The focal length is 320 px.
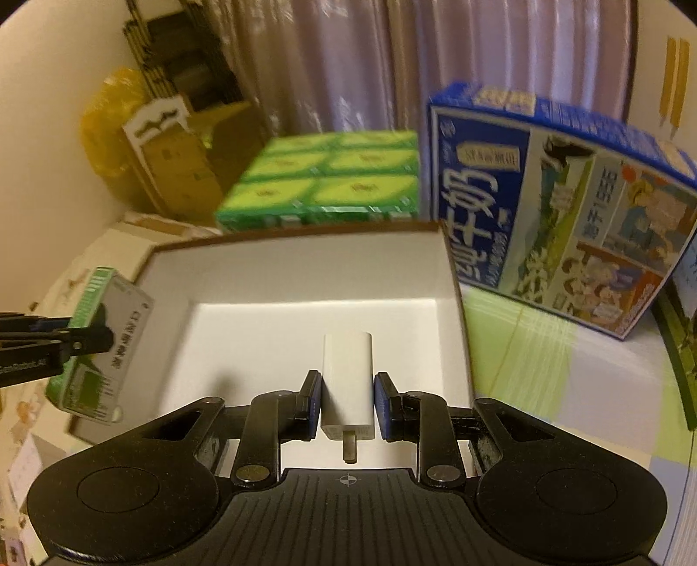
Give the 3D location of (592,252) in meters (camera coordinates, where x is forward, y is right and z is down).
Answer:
(0.250, 0.238, -0.048)

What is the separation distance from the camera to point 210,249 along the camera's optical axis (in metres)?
0.344

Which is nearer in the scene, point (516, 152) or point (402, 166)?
point (516, 152)

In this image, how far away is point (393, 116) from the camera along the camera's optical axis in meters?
1.198

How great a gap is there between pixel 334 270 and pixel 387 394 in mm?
259

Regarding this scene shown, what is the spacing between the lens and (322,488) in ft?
0.176

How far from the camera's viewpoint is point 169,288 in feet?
1.240

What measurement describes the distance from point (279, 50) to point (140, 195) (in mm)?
913

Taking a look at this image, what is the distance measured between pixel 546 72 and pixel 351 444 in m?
1.259

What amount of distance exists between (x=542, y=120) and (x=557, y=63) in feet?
3.235

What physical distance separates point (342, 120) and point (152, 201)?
2.961ft

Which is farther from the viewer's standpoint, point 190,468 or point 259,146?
point 259,146

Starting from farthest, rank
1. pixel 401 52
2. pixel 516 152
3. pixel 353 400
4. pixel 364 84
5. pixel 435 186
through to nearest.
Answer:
1. pixel 364 84
2. pixel 401 52
3. pixel 435 186
4. pixel 516 152
5. pixel 353 400

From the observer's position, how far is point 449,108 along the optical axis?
233 mm

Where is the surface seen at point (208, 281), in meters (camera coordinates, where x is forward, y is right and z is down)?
(0.386, -0.175, -0.025)

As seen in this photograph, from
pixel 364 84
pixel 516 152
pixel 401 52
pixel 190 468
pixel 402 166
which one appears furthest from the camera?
pixel 364 84

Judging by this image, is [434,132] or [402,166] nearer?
[434,132]

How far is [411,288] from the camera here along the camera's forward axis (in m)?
0.367

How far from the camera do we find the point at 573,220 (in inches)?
9.49

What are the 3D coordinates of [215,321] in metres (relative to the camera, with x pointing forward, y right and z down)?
(0.408, -0.175, 0.027)

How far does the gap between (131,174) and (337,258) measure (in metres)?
1.285

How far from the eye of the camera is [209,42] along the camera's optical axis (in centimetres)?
118.2

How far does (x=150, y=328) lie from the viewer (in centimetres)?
33.9
